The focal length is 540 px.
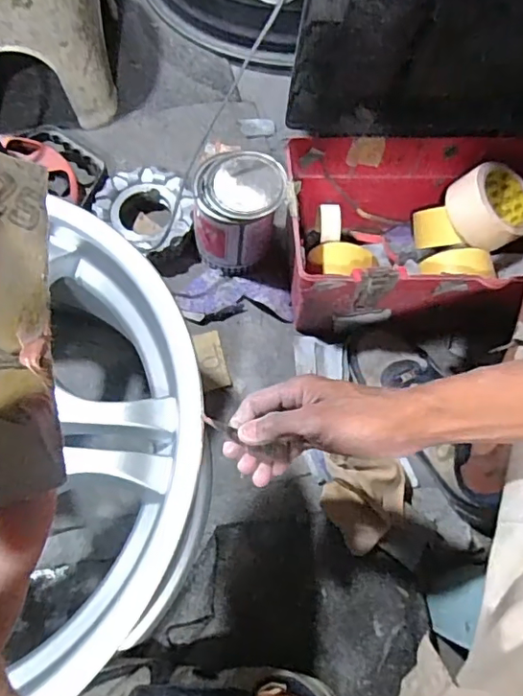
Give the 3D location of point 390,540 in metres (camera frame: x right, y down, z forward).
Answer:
(0.138, 0.208, 0.612)

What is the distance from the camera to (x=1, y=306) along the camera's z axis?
0.394ft

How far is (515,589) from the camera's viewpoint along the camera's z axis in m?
0.40

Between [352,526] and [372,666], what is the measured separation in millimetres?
136

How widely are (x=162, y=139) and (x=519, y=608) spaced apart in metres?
0.72

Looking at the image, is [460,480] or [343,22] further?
[460,480]

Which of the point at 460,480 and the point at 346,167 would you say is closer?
the point at 460,480

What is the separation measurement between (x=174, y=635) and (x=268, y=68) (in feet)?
2.70

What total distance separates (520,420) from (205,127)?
0.64m

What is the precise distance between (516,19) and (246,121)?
0.41 m

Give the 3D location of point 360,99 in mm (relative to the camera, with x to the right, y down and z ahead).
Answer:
(113, -289, 620)

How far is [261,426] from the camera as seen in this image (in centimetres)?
42.3

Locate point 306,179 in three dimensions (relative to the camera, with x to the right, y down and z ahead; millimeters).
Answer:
(56, -218, 689)

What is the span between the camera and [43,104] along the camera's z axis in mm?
816

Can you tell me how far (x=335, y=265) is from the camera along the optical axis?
648 millimetres

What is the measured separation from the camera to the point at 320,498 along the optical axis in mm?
630

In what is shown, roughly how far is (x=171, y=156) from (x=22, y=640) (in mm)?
640

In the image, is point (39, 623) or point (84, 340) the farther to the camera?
point (84, 340)

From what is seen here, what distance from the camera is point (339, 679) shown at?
0.57m

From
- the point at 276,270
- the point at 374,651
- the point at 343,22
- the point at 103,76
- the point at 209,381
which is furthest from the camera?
the point at 276,270

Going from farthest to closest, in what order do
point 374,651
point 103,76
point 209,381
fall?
1. point 103,76
2. point 209,381
3. point 374,651

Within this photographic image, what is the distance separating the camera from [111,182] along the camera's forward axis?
0.70 metres

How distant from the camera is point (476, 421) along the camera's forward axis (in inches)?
15.18
